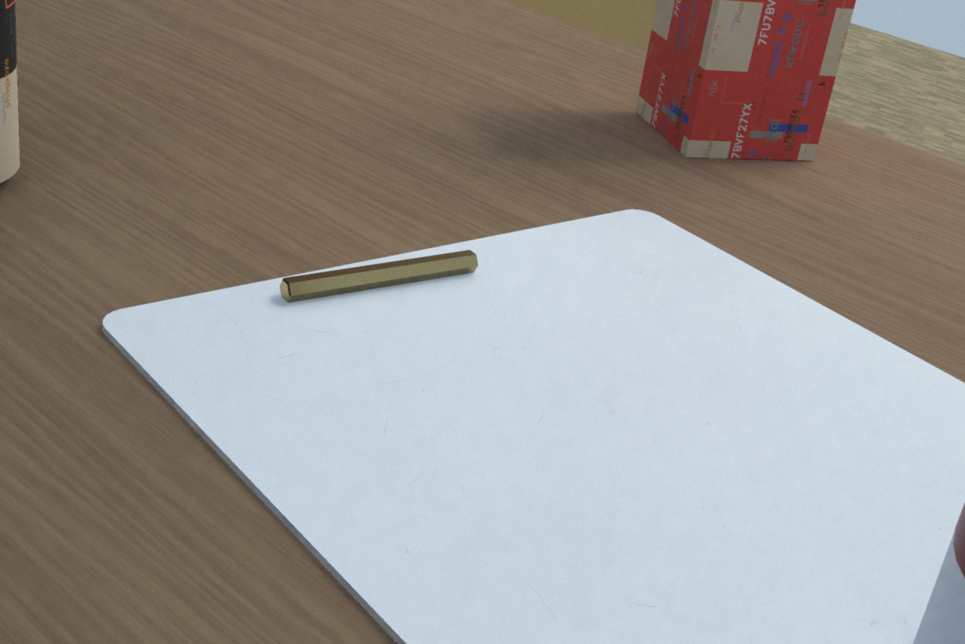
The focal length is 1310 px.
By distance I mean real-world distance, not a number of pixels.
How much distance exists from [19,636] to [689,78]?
17.62 inches

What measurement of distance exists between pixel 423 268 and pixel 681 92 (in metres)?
0.233

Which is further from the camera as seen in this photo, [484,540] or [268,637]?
[484,540]

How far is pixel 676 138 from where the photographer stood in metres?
0.660

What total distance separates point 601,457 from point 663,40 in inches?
13.43

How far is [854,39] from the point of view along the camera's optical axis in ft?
15.952

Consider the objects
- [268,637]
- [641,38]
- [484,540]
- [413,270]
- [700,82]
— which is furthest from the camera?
[641,38]

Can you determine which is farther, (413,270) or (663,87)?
(663,87)

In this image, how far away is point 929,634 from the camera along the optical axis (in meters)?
0.310

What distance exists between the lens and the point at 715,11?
620mm

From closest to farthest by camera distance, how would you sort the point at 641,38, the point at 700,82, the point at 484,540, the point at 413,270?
the point at 484,540, the point at 413,270, the point at 700,82, the point at 641,38

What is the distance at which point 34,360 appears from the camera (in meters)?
0.403

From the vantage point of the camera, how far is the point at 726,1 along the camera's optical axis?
2.021ft

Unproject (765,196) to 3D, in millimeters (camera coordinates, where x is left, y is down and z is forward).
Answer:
(-134, -59, 619)

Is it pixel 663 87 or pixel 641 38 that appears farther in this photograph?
pixel 641 38

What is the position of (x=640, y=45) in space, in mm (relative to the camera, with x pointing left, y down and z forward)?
(-188, -329, 1560)

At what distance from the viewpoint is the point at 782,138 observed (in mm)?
661

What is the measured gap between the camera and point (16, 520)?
0.334 meters

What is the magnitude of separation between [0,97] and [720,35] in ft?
1.073

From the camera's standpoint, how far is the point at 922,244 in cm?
59.1

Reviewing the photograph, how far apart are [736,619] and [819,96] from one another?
15.23 inches

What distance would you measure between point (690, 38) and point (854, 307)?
0.187 m

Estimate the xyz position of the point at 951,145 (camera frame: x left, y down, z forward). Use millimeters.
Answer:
(-1374, -518, 3844)
